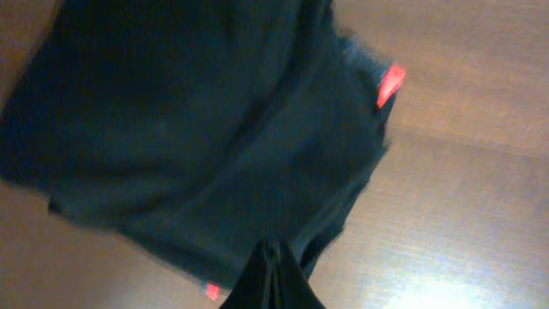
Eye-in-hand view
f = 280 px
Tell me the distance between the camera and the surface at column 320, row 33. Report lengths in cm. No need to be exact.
Close to 21 cm.
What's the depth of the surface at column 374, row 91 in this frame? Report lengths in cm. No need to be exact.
22 cm, roughly.
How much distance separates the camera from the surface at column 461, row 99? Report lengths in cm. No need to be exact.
It's roughly 23 cm from the lens.
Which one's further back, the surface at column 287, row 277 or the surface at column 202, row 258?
The surface at column 202, row 258 is farther.
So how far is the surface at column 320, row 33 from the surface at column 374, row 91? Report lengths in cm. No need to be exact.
Looks like 6 cm.
